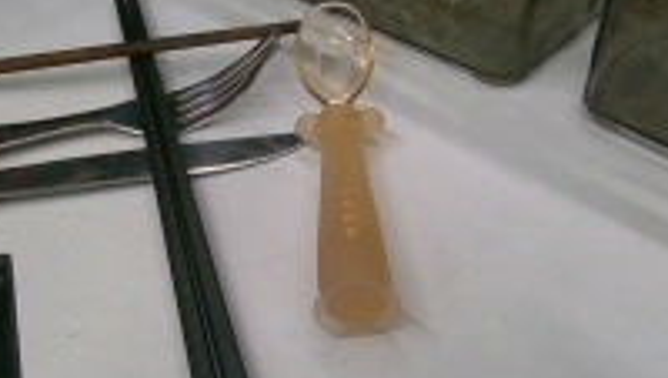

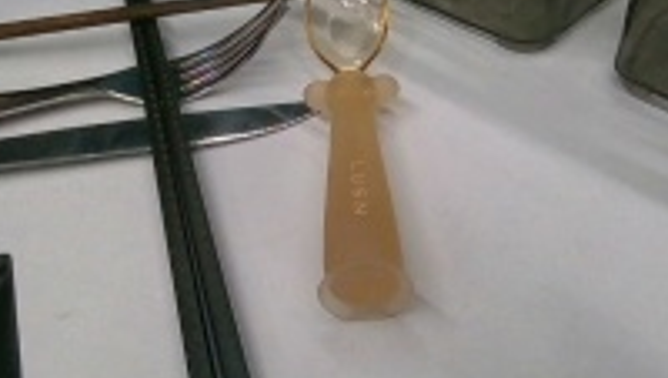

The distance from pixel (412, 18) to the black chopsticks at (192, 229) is 11.2 cm.
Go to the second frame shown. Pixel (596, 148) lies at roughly 19.9 cm from the camera.
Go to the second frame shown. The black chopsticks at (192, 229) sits 18.6 cm from the camera.
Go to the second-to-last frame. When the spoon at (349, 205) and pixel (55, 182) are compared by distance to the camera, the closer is the spoon at (349, 205).
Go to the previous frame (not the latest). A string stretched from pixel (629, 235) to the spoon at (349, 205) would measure 7.4 cm.
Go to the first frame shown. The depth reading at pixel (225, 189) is 22.3 cm.
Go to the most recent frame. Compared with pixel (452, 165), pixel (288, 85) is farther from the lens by 3.1 cm.
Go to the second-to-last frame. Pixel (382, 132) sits 23.5 cm from the camera.
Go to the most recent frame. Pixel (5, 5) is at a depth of 28.9 cm.
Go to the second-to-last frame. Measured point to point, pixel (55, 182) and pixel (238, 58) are 8.4 cm apart.
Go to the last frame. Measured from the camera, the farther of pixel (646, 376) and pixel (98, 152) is pixel (98, 152).
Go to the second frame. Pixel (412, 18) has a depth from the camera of 25.0 cm.
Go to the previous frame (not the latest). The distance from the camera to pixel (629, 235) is 19.6 cm.
